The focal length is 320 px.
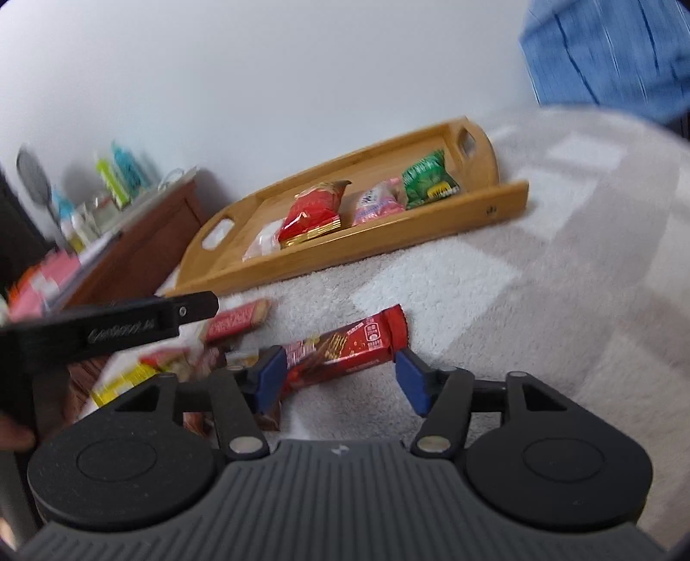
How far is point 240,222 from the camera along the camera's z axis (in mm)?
452

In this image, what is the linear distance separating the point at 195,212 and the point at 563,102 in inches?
31.21

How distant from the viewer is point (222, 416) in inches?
2.67

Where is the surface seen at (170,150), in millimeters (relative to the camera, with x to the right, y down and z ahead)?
(-454, -330, 728)

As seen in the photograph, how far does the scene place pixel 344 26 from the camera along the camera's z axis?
50.2 cm

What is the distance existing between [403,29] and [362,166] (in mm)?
351

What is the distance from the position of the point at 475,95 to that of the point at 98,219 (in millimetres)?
950

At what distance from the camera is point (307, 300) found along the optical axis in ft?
0.823

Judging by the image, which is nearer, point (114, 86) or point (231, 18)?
point (231, 18)

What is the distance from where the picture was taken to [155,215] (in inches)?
22.54

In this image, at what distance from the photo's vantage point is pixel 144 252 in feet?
1.766

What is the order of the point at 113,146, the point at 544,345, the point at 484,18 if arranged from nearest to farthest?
the point at 544,345, the point at 484,18, the point at 113,146

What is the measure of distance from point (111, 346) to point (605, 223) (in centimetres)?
30.1

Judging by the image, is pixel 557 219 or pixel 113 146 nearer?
pixel 557 219

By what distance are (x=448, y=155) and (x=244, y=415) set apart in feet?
1.153

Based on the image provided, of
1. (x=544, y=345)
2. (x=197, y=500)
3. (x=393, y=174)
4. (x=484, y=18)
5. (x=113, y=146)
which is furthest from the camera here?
(x=113, y=146)

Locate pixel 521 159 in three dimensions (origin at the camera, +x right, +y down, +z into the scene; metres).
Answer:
(0.186, -0.120, 0.282)

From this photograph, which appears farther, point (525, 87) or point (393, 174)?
point (525, 87)

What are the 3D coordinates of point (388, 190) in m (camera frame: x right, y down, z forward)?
(0.039, -0.070, 0.260)

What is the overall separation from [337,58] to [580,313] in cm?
63.2

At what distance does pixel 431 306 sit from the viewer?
19.0 cm

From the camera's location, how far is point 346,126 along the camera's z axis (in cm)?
64.1

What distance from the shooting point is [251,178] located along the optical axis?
2.464 ft
